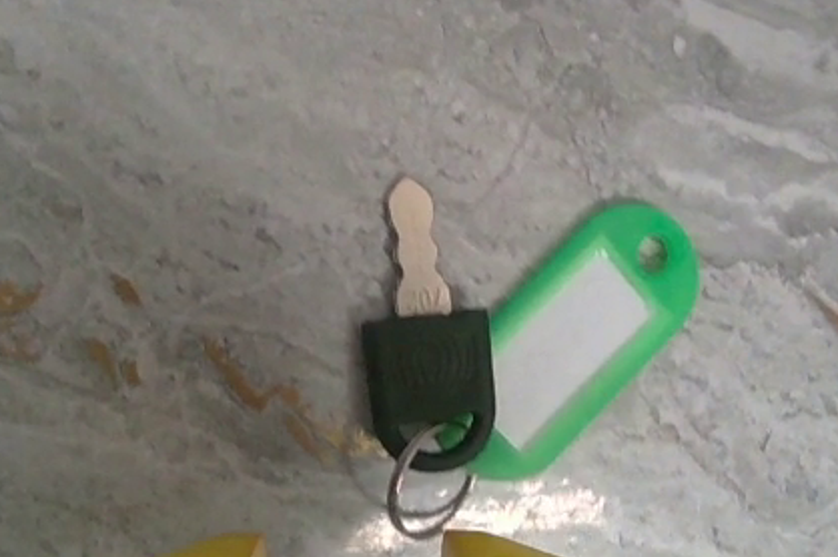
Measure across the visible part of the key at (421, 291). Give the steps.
Real size ≈ 4.1 cm
Endpoints: (411, 178), (437, 472)
Size in the image = √((437 − 411)² + (472 − 178)²) = 295 px
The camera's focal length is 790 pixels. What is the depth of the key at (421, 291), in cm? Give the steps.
Distance = focal length × real size ÷ size in the image = 790 × 4.1 ÷ 295 = 11.0 cm
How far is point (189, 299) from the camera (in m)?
0.103
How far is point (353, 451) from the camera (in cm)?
11.2
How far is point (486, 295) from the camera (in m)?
0.115
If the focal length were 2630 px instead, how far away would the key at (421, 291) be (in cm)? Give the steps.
Distance = focal length × real size ÷ size in the image = 2630 × 4.1 ÷ 295 = 36.6 cm
